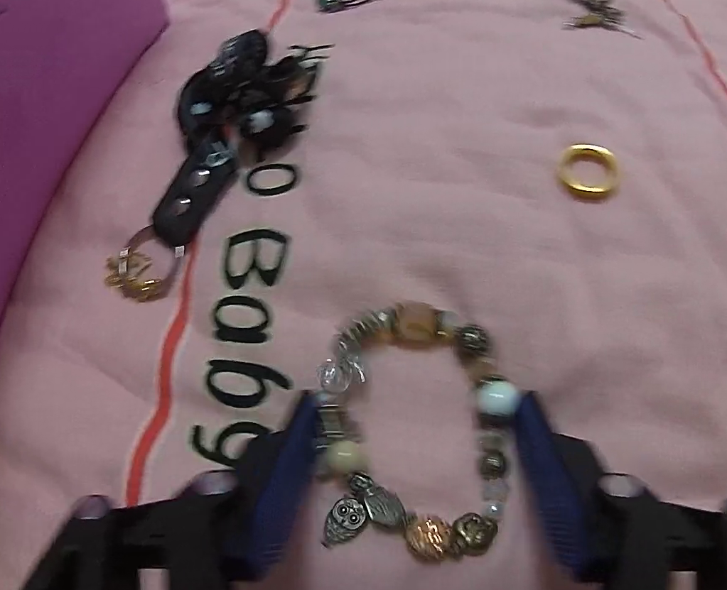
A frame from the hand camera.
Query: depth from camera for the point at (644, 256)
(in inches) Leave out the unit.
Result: 4.6
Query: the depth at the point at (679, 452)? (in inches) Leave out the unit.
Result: 3.5
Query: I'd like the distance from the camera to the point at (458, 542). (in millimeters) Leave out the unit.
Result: 94
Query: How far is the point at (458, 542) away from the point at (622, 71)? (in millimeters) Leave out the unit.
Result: 199
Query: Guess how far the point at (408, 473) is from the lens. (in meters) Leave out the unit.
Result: 0.105
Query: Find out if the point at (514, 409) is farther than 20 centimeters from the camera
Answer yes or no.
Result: no
